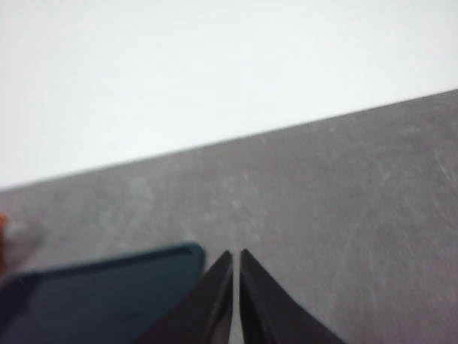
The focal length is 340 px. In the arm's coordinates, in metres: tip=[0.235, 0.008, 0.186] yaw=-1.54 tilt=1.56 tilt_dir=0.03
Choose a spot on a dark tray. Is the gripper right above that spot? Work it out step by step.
Dark tray: pixel (85, 302)
Going straight down, the gripper lands: below the picture
Offset right in the picture ≈ -0.212 m
Offset up in the picture ≈ 0.197 m
Picture right, in the arm's axes = (cos(yaw), sin(yaw)) = (cos(-1.54), sin(-1.54)) = (0.031, -1.000)
Picture up, in the arm's axes = (-sin(yaw), cos(yaw)) = (1.000, 0.031)
Move = offset right × picture right + offset up × picture up = -0.212 × (0.031, -1.000) + 0.197 × (1.000, 0.031) = (0.190, 0.218) m
Goal = tip + move = (0.235, 0.008) + (0.190, 0.218) = (0.425, 0.226) m
Distance to move = √(0.190² + 0.218²) = 0.289 m
Lined up (within 0.02 m)? 0.289 ≥ 0.02, so no
